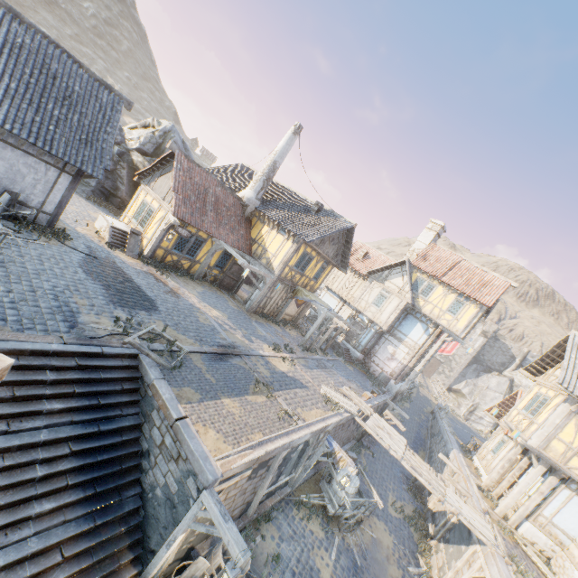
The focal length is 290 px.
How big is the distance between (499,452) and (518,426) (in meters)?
5.51

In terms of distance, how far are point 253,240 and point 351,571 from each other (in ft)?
57.3

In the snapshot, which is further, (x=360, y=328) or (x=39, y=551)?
(x=360, y=328)

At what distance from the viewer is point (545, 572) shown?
12.0 meters

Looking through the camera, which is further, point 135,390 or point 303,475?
point 303,475

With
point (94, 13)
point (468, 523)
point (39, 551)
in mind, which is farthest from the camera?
point (94, 13)

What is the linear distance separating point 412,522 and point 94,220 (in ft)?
78.3

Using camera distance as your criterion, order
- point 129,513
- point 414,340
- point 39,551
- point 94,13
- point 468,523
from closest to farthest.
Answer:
point 39,551 < point 129,513 < point 468,523 < point 414,340 < point 94,13

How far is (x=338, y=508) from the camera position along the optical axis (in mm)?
11469

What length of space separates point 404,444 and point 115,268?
16.0 metres

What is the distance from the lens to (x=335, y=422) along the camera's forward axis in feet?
41.2

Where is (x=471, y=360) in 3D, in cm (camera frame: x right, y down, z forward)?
(3421, 1343, 5406)

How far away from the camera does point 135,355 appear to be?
8.30 metres

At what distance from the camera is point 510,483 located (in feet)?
58.9

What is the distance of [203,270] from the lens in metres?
18.0

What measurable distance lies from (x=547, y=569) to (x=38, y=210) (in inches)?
1005

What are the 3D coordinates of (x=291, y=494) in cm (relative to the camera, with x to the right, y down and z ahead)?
(9, 857, 1205)

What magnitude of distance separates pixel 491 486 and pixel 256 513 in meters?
16.9

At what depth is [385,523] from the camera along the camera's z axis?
14250 millimetres

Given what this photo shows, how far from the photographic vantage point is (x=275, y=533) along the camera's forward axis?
32.8 ft

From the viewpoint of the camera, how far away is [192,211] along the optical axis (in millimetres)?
15812

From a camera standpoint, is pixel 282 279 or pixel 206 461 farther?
pixel 282 279

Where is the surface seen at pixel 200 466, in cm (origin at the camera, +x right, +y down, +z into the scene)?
(-199, 397, 646)
